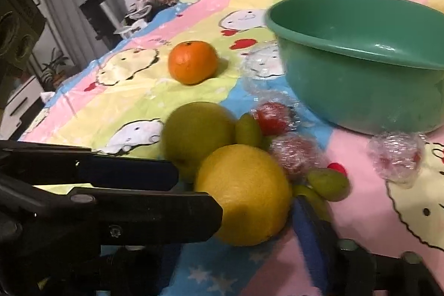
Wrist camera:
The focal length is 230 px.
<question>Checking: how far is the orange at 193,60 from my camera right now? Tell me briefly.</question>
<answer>Roughly 25.3 centimeters.</answer>
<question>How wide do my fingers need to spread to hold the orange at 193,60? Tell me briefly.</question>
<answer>Maybe 6.3 centimeters.</answer>
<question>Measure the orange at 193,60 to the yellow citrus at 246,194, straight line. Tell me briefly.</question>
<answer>roughly 19.8 centimeters</answer>
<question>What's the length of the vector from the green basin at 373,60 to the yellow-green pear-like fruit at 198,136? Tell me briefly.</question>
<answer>Roughly 11.0 centimeters.</answer>
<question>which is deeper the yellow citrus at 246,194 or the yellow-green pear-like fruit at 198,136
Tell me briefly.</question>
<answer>I'd go with the yellow-green pear-like fruit.</answer>
